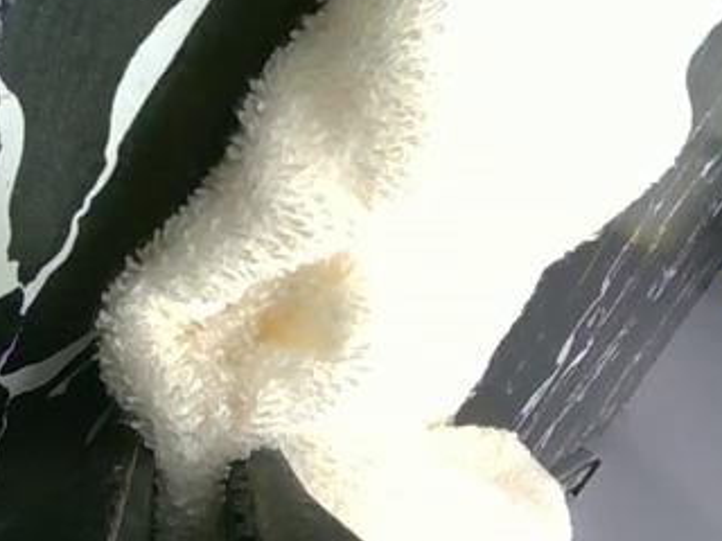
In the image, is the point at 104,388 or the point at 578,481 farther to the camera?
the point at 578,481

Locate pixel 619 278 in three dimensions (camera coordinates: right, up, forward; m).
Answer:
(0.107, -0.004, 0.437)

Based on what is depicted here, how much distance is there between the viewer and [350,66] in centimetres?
12.0

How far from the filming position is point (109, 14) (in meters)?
0.10

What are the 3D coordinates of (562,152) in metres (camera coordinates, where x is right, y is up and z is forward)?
(0.028, 0.017, 0.148)

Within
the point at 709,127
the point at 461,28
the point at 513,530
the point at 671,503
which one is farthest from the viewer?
the point at 671,503

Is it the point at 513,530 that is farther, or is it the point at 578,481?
the point at 578,481

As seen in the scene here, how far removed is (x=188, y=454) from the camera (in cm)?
12.4

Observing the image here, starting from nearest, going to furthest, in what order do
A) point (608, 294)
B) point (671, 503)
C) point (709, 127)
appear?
point (709, 127) → point (608, 294) → point (671, 503)

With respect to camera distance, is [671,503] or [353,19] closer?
[353,19]

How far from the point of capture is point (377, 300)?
13.0 cm

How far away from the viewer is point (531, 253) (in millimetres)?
165

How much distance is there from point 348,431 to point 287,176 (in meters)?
0.04

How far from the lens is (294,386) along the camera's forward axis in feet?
0.42

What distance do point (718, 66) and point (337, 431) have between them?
0.854 feet

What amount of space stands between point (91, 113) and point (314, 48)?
32 millimetres

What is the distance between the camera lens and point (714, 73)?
1.158 ft

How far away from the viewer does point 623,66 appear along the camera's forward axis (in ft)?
0.48

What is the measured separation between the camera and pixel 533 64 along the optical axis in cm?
12.8

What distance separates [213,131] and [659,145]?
0.09 m

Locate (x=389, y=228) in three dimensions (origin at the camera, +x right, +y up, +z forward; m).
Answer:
(0.003, 0.005, 0.125)

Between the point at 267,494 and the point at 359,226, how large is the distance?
0.04 metres

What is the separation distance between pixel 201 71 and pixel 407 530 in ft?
0.30
